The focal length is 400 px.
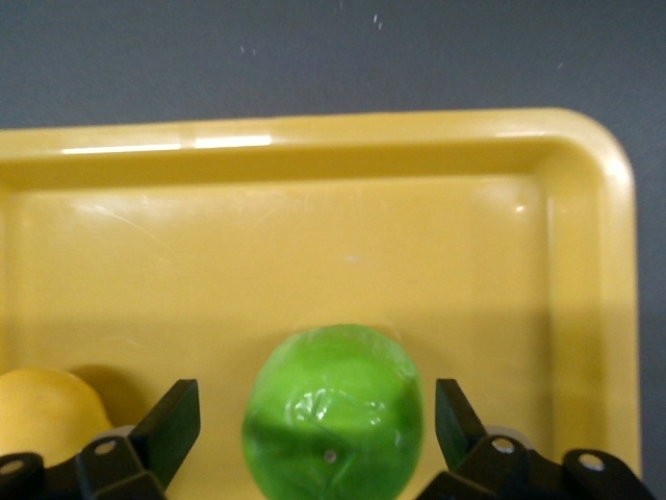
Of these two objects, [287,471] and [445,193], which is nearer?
[287,471]

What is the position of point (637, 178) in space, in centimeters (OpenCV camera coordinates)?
(15.3, -3.7, 20.2)

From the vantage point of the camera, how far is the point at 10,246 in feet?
0.67

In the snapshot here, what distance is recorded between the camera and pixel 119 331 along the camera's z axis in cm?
20.5

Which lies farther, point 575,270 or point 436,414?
point 575,270

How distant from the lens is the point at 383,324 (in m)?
0.20

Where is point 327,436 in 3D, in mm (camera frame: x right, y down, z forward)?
(-3, 64, 139)

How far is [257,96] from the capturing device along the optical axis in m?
0.20

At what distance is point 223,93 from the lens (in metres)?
0.20

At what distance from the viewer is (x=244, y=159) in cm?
18.5

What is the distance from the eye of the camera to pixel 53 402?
0.518 ft

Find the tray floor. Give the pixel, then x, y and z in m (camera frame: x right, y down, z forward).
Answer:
(312, 250), at (-0.012, -0.001, 0.203)

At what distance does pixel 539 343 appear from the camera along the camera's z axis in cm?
20.1

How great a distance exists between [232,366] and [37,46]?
7.61 inches

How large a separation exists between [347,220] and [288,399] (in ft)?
0.30

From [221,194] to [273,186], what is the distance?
0.088ft

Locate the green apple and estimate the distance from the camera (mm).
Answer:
(333,411), 140 mm

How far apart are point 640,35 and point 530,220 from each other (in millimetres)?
108

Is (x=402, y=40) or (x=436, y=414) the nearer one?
(x=436, y=414)
